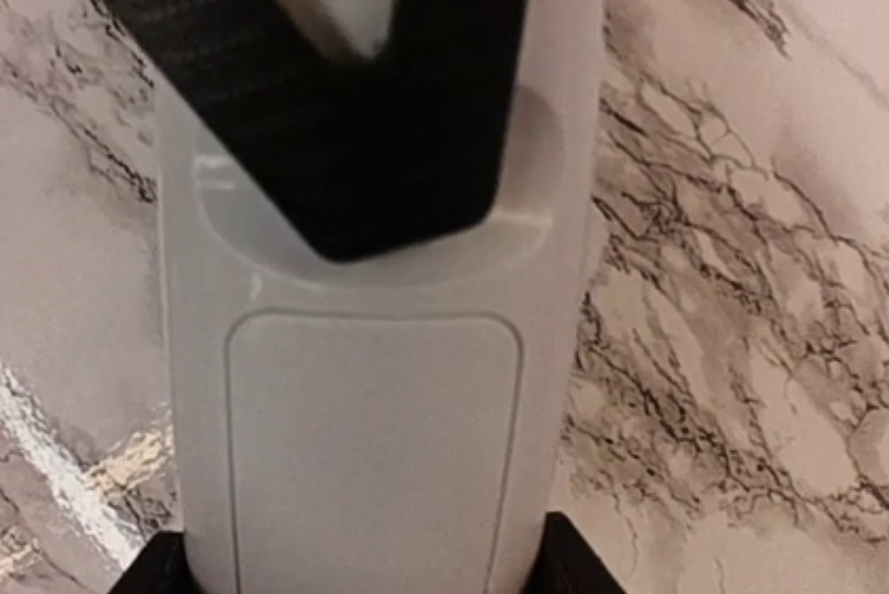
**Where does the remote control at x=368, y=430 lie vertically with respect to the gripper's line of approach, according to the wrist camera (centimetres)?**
3.9 centimetres up.

